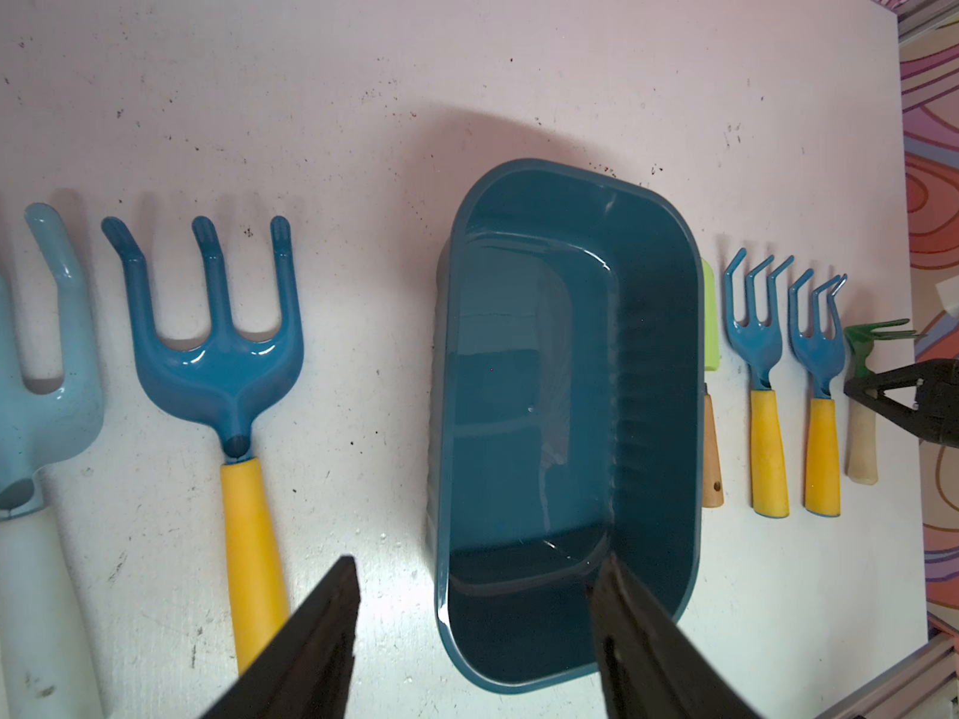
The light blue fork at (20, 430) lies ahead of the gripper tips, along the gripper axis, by 7.3 cm.
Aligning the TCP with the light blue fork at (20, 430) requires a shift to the left.
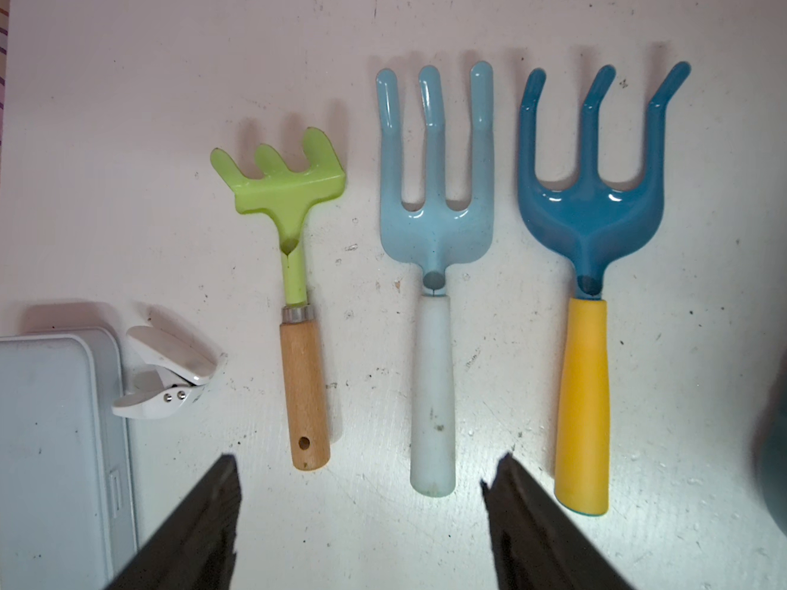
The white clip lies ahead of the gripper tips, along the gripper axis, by 12.6 cm.
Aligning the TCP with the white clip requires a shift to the left.
